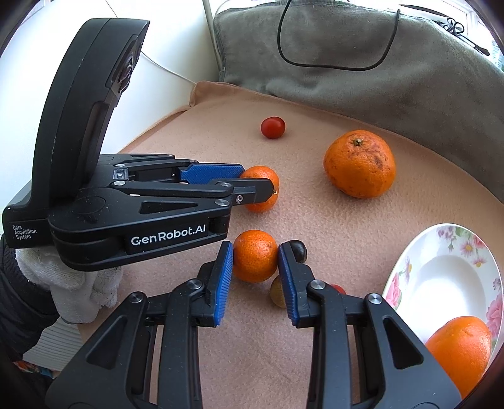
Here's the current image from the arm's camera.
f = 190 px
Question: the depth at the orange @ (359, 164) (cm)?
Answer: around 14.4 centimetres

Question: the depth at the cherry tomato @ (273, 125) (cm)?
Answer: around 24.3 centimetres

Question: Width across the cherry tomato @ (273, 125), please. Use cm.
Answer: around 3.3 centimetres

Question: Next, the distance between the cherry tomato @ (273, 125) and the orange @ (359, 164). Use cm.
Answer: around 13.5 centimetres

